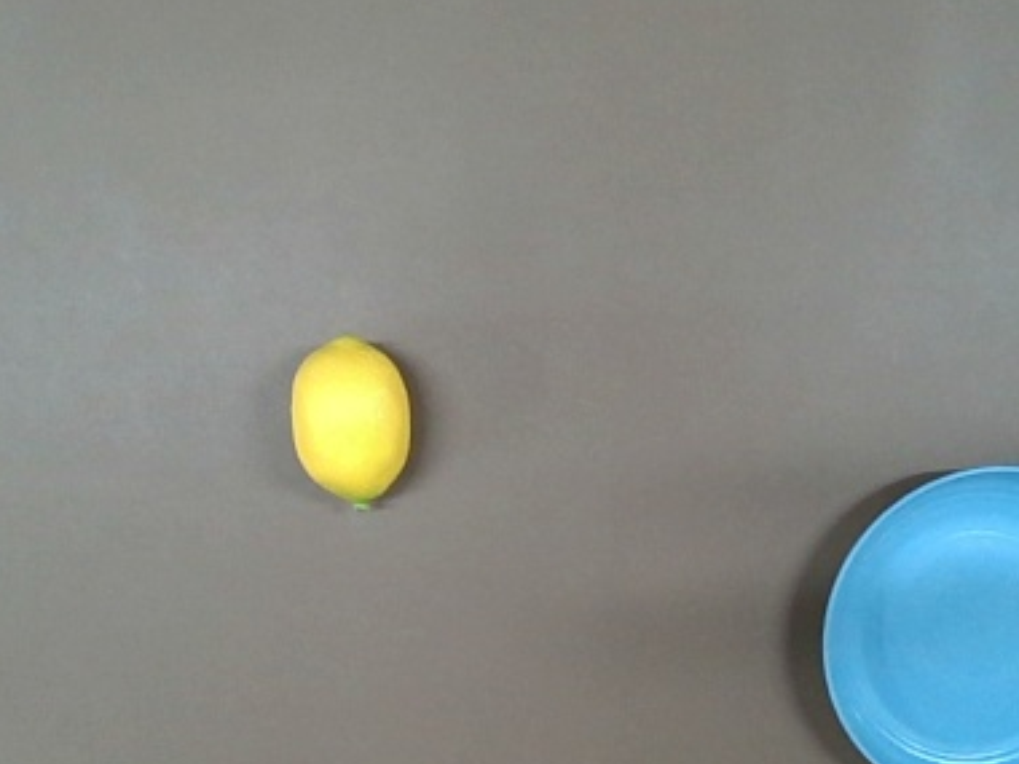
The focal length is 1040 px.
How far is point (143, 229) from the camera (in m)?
0.581
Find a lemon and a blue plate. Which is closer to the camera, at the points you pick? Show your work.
Lemon: pixel (349, 387), depth ≈ 53.6 cm
Blue plate: pixel (998, 628), depth ≈ 59.6 cm
Depths: 53.6 < 59.6
Closer to the camera: lemon
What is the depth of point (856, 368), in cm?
59.3
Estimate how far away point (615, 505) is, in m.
0.598
